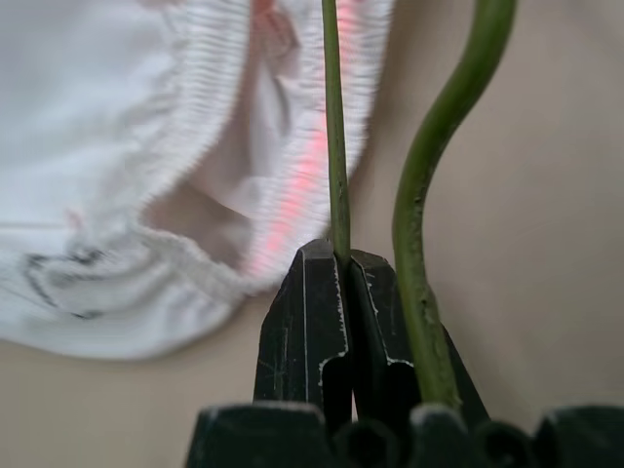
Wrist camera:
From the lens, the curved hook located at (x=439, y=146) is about 57 mm away.
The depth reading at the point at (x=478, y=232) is 131 mm.
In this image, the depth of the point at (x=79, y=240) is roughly 161 mm.
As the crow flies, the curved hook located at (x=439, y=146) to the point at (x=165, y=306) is 132 mm.
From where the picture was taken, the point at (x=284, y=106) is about 149 mm away.
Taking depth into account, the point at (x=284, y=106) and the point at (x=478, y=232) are 85 mm apart.
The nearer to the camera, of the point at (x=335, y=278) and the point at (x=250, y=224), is the point at (x=335, y=278).
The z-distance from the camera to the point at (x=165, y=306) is 156 mm.
